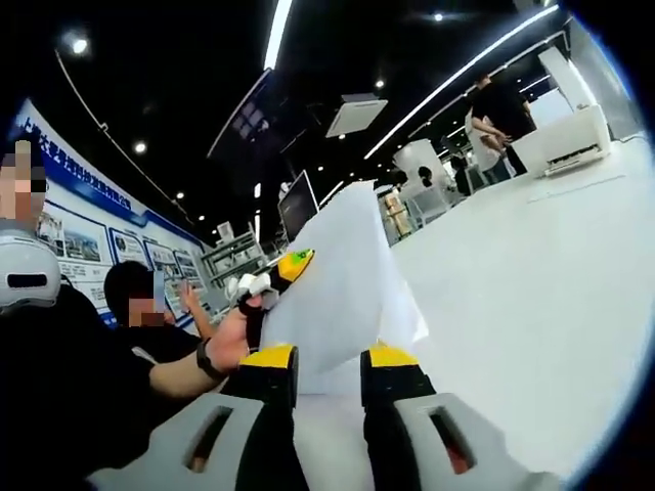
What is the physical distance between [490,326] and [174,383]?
17.07 inches

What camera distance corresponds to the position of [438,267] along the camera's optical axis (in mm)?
309

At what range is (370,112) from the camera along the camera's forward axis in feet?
9.872

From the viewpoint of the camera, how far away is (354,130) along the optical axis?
11.448 feet

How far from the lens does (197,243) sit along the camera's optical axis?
4647mm

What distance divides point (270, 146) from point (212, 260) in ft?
17.129

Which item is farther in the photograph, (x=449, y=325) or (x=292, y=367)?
(x=449, y=325)

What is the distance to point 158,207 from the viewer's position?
2.693m

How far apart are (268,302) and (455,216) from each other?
2.102 ft

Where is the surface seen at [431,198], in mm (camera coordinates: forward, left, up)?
(2704, -1433, 695)

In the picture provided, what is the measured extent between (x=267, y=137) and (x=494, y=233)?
844mm

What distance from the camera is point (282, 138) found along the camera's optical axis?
0.760m

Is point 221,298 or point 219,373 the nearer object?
point 219,373

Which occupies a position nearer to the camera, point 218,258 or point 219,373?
point 219,373

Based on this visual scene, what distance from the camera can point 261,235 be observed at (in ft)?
17.646

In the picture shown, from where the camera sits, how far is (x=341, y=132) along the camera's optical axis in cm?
338.6

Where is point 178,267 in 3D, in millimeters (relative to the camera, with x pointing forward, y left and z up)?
(2837, 2385, -297)
